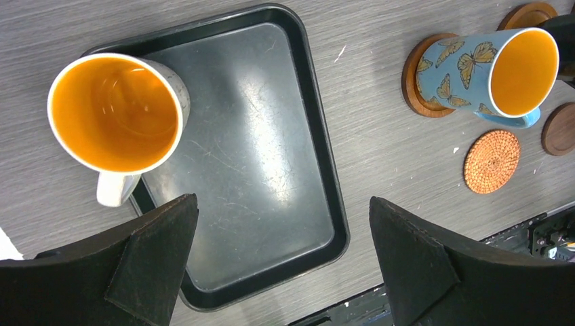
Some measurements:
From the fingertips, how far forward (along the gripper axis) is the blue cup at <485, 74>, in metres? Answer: It's 0.164 metres.
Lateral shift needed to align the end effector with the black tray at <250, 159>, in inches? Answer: Looks like 1.7 inches left.
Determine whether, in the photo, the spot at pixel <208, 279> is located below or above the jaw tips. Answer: In the photo, the spot at pixel <208, 279> is below the jaw tips.
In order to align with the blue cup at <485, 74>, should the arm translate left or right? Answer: Going by the photo, right.
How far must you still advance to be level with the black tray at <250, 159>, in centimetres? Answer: 16.0 centimetres along the approach axis.
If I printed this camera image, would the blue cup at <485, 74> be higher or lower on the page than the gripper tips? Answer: In the camera image, the blue cup at <485, 74> appears higher than the gripper tips.
